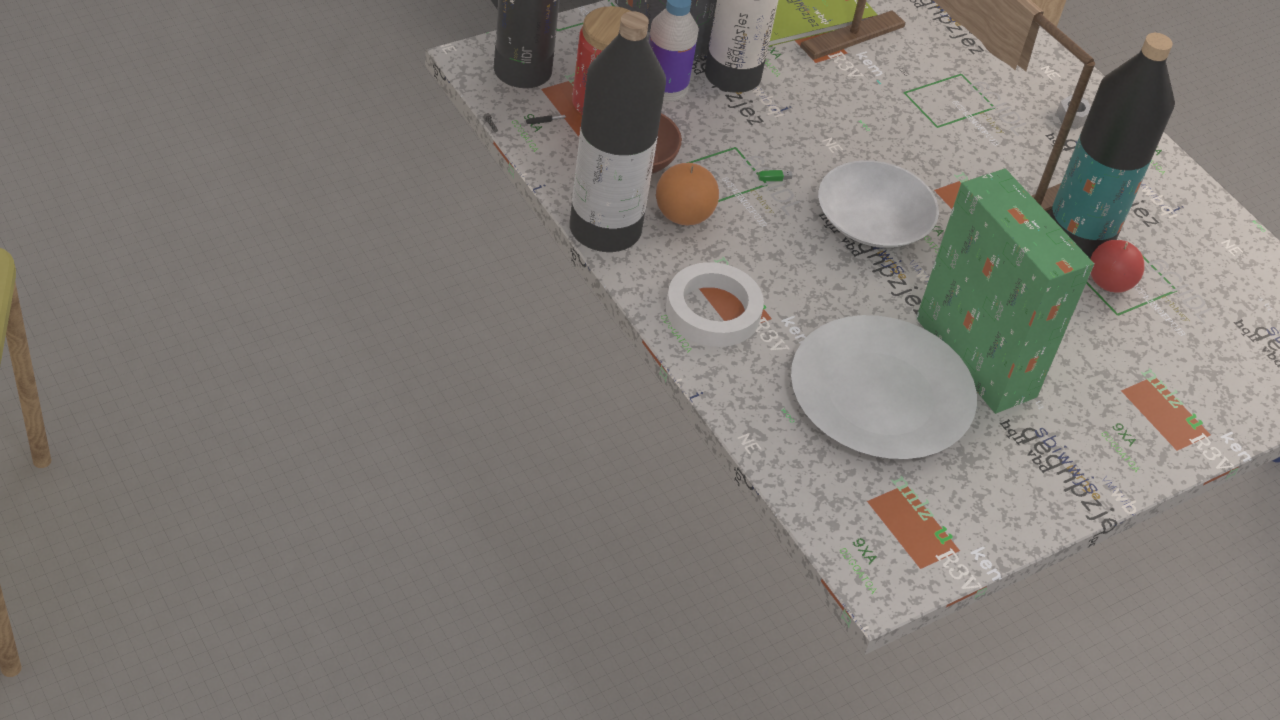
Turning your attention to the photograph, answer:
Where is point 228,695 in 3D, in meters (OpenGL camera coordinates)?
(-0.597, -0.487, -2.672)

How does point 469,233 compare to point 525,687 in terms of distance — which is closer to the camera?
point 525,687

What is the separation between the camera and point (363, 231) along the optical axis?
3.32m

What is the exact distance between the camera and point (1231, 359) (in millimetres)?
2183

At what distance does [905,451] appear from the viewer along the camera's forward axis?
2010 mm

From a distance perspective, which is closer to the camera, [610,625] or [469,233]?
[610,625]

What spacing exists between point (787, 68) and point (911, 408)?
1.942 ft

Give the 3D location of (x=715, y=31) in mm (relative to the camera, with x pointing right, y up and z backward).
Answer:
(97, 420, -2356)

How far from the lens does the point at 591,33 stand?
2244 mm

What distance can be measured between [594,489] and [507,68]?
0.88m

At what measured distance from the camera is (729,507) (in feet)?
9.85

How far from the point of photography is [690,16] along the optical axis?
7.564 feet

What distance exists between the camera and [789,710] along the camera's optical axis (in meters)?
2.76

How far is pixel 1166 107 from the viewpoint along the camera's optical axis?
2.10 m

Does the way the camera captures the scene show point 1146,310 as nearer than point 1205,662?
Yes

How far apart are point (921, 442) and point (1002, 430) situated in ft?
0.35

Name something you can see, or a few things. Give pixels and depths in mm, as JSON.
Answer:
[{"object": "bowl", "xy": [878, 203], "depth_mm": 2286}, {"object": "plug", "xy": [774, 175], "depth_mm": 2289}]

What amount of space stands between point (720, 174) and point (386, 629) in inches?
36.74
